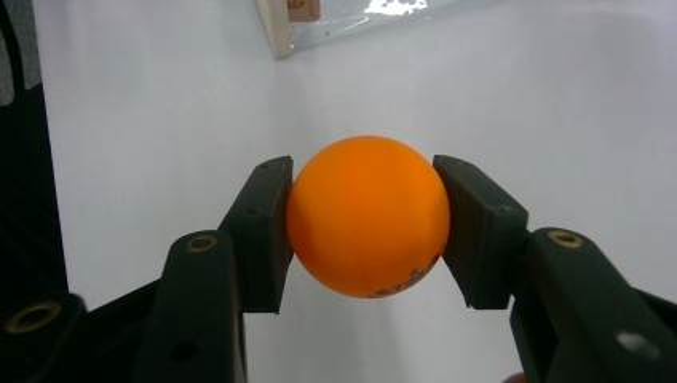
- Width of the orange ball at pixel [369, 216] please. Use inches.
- ~1.6 inches
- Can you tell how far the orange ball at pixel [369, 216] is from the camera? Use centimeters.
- ~8.1 centimeters
